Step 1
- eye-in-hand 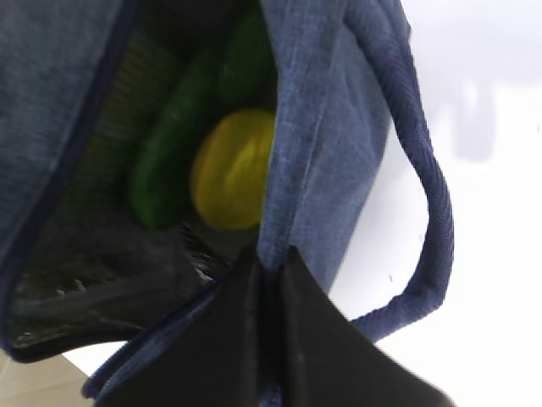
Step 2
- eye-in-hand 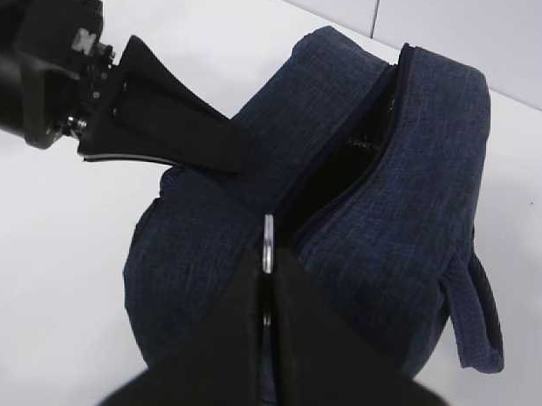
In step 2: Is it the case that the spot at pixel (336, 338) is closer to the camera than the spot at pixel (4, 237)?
yes

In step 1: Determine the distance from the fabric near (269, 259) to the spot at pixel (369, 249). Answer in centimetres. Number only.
19.7

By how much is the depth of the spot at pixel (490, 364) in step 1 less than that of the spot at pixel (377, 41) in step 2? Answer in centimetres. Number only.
29.7

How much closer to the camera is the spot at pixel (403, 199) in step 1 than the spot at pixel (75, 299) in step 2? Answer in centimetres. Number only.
7.2

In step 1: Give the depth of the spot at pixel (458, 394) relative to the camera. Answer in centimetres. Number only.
26.1

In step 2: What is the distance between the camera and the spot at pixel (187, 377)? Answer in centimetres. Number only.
6.4

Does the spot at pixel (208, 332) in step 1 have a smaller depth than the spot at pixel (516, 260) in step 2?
yes

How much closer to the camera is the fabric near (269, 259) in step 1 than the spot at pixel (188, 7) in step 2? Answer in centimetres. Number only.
51.0

